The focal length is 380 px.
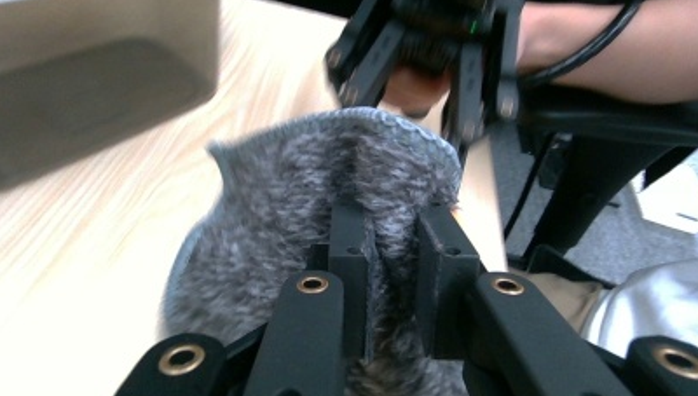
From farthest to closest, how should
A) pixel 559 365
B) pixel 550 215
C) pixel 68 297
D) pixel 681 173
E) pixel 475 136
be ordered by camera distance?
pixel 681 173 → pixel 550 215 → pixel 68 297 → pixel 475 136 → pixel 559 365

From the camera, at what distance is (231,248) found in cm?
13.0

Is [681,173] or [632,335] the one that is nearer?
[632,335]

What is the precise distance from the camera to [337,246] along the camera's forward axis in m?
0.081

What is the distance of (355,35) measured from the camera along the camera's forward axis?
18.3 cm

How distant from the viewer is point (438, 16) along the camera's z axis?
0.183 metres

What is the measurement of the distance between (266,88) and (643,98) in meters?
0.348

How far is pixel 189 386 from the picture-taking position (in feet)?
0.173

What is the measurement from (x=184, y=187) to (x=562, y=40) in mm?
308

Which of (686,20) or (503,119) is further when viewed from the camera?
(686,20)

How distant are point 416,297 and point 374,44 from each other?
0.133m

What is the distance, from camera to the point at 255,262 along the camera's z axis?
0.417 feet

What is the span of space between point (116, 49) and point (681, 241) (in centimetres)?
164.2

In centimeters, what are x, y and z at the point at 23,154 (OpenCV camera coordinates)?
(-22.5, -3.0, 26.2)

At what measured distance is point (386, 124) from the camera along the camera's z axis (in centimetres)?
9.5

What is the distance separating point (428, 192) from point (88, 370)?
200mm

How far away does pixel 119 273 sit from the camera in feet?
0.739

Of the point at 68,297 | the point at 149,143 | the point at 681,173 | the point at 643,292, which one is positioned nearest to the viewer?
the point at 68,297

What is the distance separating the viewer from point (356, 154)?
10.0 centimetres

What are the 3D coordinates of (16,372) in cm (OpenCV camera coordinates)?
(-16.3, 8.6, 18.6)

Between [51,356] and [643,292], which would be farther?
[643,292]

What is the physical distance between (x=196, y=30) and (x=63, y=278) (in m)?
0.205

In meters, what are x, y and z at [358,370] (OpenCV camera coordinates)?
(0.003, 0.044, 0.097)
